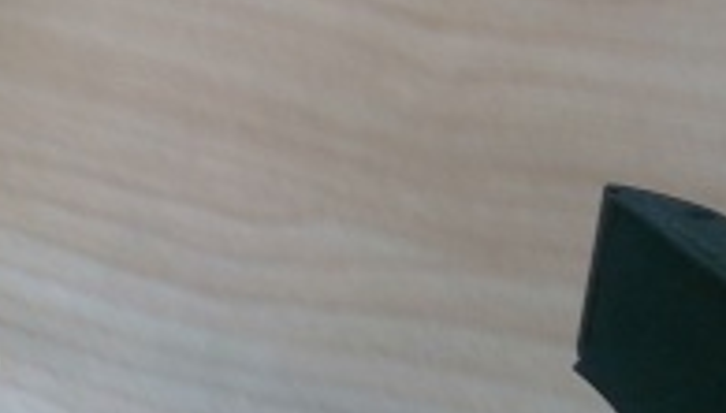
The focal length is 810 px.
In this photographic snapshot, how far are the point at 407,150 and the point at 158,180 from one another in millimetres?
55

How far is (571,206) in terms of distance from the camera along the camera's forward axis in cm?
17.3

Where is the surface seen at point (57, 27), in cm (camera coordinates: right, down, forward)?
(-8.1, -4.8, 20.4)

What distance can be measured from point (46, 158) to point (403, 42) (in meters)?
0.090

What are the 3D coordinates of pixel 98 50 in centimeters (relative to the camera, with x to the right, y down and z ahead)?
(-6.8, -4.0, 19.9)

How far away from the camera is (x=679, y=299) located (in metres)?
0.089

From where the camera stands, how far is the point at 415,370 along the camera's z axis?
15.2 cm

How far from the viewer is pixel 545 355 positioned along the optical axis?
154 mm

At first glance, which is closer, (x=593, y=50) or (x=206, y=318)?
(x=206, y=318)

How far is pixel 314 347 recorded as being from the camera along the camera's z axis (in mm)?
154

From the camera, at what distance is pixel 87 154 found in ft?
0.590

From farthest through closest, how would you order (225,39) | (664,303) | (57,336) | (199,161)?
(225,39) > (199,161) > (57,336) > (664,303)

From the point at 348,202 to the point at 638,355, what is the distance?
8.6 centimetres

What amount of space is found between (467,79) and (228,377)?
0.089 m

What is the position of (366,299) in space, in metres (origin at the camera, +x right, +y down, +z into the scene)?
(0.000, 0.018, 0.160)

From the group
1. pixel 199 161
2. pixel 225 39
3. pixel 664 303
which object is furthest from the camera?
pixel 225 39

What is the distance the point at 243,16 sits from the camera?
20.6 cm

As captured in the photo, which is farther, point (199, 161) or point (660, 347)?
point (199, 161)

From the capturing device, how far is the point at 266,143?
182 millimetres

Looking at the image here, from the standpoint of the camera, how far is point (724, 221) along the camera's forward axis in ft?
0.305

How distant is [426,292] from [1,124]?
108 millimetres

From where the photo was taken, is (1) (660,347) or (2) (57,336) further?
(2) (57,336)

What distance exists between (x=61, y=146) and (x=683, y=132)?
5.38 inches
